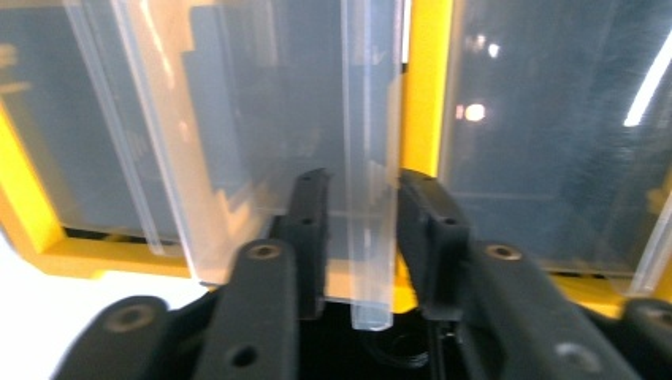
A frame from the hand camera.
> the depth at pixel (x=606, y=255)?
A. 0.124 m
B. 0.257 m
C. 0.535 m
A. 0.124 m
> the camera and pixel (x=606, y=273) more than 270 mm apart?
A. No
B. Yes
A. No
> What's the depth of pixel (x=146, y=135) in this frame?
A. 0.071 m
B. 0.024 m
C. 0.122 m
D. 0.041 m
C. 0.122 m
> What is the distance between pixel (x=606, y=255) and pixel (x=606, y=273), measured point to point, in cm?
0.7 cm.
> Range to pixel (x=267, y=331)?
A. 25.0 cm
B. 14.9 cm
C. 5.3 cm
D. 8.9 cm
C. 5.3 cm
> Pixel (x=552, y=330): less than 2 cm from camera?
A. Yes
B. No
B. No
